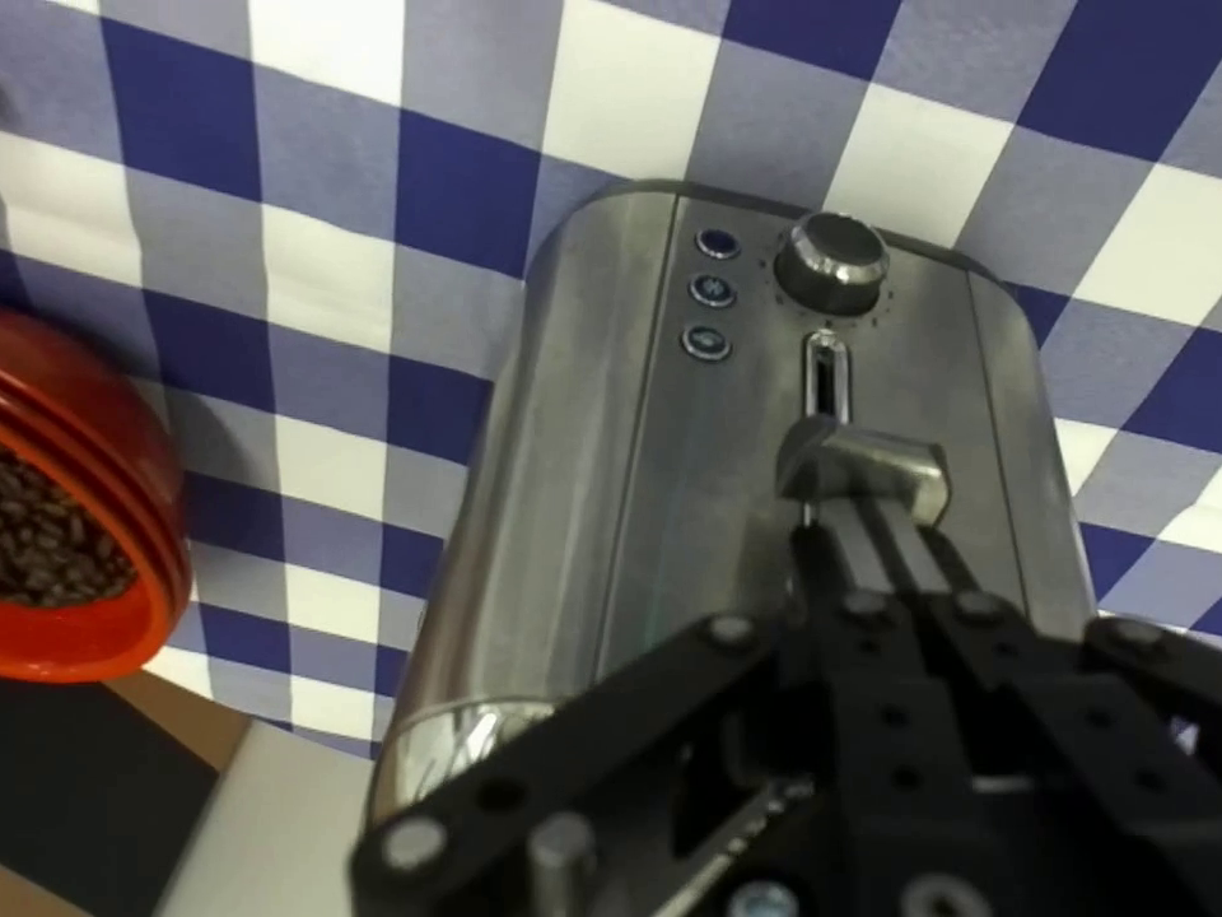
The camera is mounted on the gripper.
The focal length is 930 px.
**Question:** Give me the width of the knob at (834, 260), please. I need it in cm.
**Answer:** about 2.7 centimetres

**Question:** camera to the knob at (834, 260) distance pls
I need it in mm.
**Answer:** about 226 millimetres

